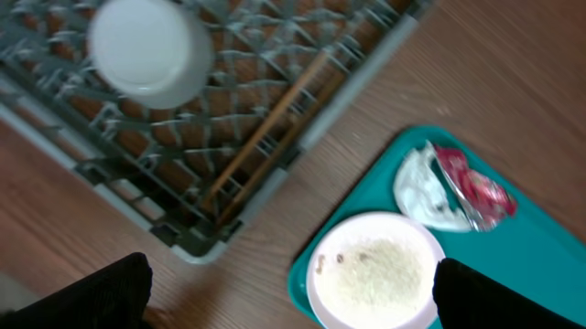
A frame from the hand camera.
As seen from the camera, a string stretched from the gripper to the white cup would run in which direction, right or left?
Answer:
left
If I poke the white cup on its left side, will it slide toward the centre of the photo?
Answer:
yes
